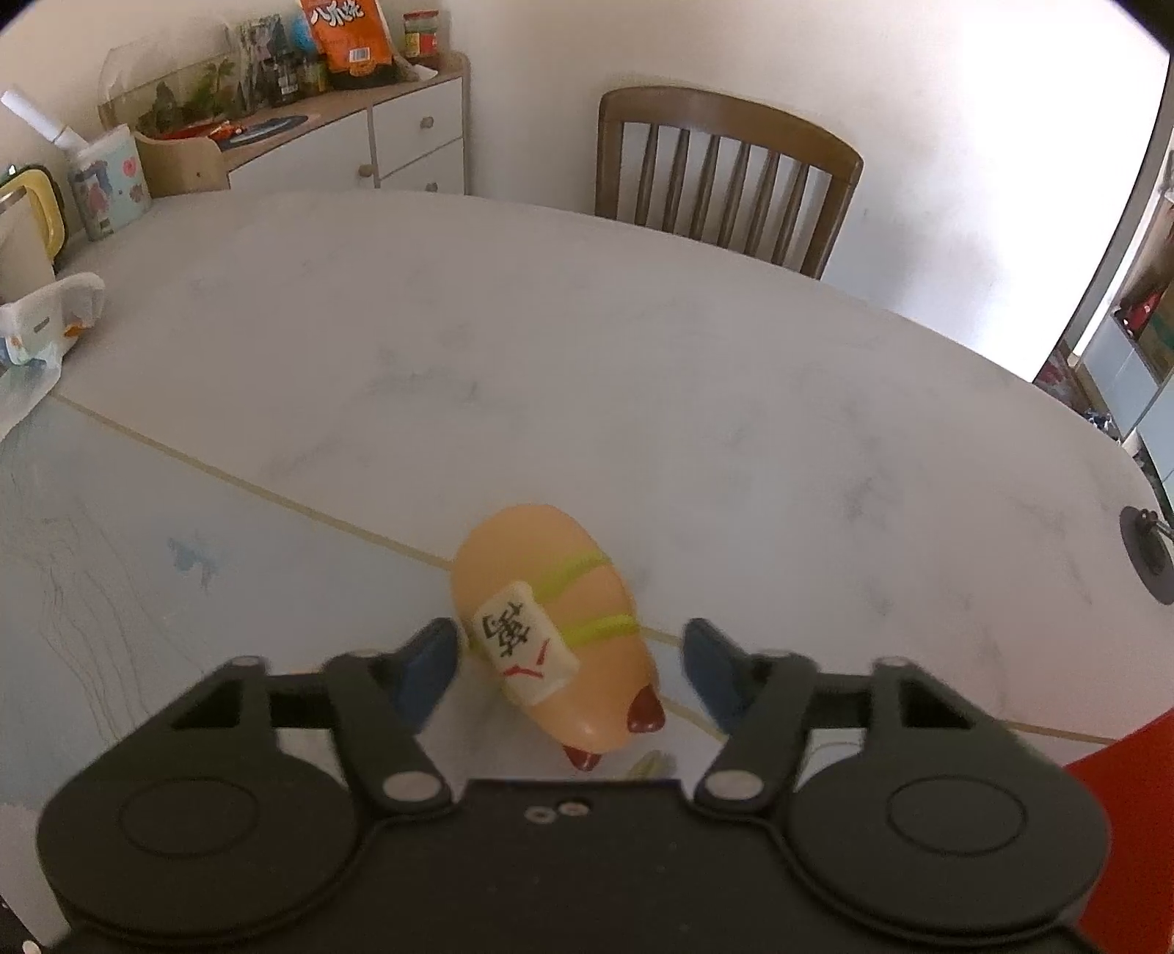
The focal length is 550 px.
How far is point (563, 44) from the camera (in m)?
0.73
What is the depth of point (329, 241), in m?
0.35
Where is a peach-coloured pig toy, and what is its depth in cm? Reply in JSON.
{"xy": [555, 635], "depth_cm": 13.3}
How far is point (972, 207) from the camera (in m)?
0.68
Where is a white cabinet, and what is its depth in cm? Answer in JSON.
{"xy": [382, 140], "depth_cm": 69.4}
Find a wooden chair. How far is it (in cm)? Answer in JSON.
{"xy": [783, 126], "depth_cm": 69.8}
